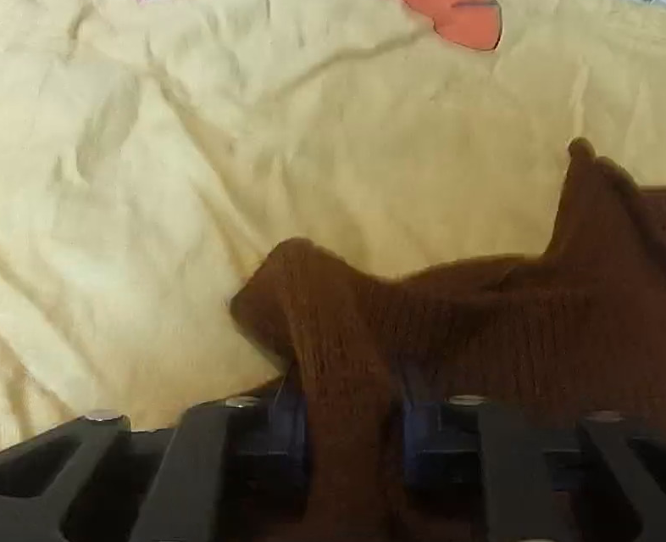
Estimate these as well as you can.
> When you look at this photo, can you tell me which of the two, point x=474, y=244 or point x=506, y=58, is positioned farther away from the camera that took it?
Point x=506, y=58.
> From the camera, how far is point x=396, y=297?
6.4 inches.
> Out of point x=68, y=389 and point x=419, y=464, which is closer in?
Point x=419, y=464.
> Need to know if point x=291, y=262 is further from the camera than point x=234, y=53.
No.
